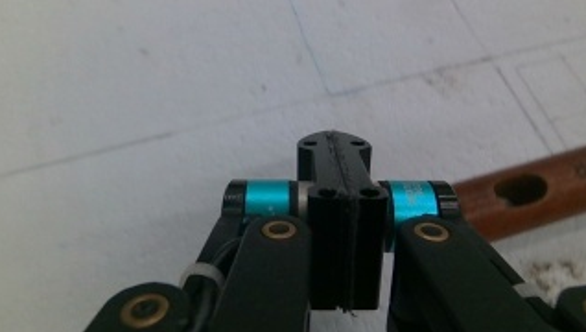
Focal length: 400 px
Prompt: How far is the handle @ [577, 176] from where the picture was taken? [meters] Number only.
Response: 0.116

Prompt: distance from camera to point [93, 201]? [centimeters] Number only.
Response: 12.7

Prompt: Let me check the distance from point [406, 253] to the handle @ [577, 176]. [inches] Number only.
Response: 3.1

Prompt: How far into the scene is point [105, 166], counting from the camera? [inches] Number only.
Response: 5.2

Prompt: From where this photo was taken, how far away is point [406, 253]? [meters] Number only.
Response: 0.070

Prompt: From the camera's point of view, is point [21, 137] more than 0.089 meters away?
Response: Yes

